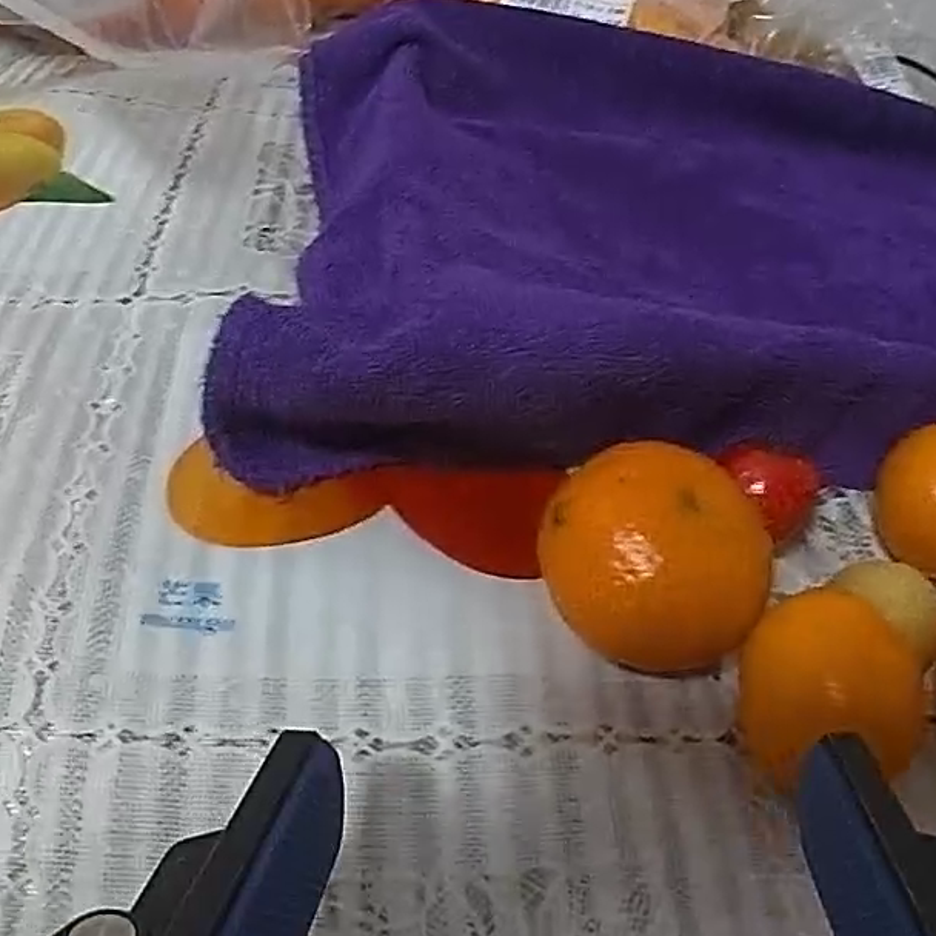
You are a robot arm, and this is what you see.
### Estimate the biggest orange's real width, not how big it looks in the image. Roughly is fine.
Roughly 4 centimeters

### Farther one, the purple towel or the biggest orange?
The purple towel

